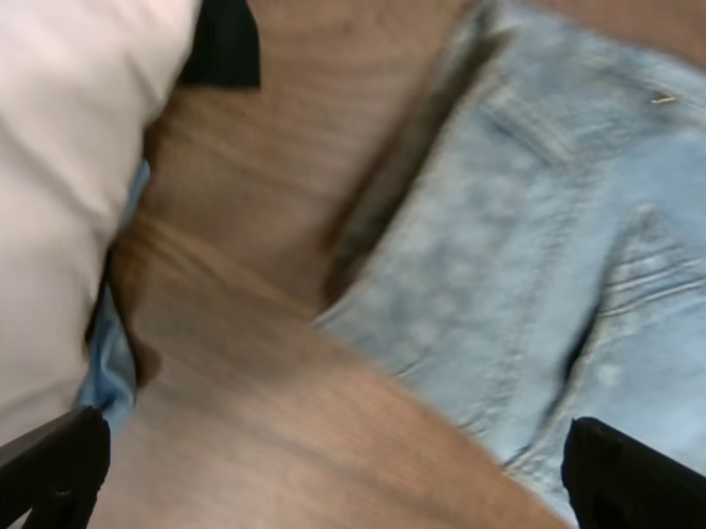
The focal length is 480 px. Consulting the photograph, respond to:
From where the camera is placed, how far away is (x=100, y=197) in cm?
17.2

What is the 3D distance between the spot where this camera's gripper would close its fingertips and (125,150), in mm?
134

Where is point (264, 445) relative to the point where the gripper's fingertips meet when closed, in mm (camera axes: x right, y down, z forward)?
(-43, 61, 151)

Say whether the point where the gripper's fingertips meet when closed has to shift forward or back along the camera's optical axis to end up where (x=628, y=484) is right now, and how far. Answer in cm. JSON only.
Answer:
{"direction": "back", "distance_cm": 1.8}

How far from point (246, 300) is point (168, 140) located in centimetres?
8.3

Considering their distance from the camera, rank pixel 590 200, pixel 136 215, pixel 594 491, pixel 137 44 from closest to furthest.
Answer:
pixel 594 491 → pixel 137 44 → pixel 136 215 → pixel 590 200

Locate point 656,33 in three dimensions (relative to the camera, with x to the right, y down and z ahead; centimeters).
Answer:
(14.9, -11.4, 23.7)

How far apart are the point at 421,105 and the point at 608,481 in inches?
7.32

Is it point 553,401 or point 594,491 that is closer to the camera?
point 594,491

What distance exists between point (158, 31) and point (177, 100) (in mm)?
53

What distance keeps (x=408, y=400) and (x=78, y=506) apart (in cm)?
18.7

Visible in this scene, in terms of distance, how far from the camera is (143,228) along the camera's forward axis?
222 millimetres

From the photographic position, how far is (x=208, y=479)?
0.246m

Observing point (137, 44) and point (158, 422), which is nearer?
point (137, 44)

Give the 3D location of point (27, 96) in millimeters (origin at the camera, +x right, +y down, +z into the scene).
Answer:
(-111, -57, 158)

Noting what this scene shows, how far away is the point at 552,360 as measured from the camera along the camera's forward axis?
0.257 metres

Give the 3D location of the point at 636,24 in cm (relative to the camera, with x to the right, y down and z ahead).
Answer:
(13.8, -11.7, 23.5)

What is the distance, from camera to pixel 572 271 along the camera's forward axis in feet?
0.822

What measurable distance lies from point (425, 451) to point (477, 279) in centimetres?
9.7

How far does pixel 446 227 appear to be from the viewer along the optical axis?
239 millimetres

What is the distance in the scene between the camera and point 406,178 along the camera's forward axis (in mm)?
233

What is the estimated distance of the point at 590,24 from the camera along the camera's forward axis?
0.232 meters

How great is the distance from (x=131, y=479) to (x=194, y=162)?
0.543 ft

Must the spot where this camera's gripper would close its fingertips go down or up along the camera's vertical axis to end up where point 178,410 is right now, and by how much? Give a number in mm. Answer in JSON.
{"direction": "down", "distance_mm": 40}

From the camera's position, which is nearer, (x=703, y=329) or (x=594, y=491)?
(x=594, y=491)

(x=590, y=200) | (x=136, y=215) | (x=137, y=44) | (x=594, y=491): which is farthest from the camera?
(x=590, y=200)

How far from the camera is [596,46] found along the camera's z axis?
234 millimetres
